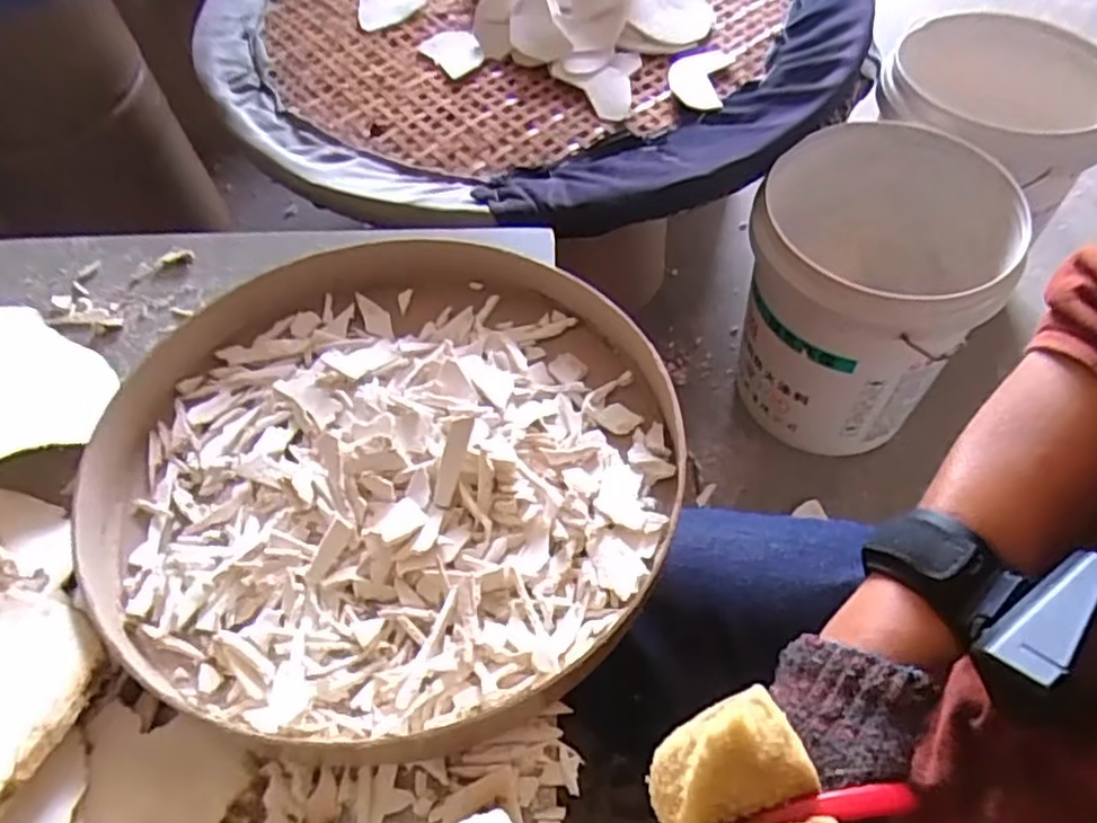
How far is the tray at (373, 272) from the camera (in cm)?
41.1
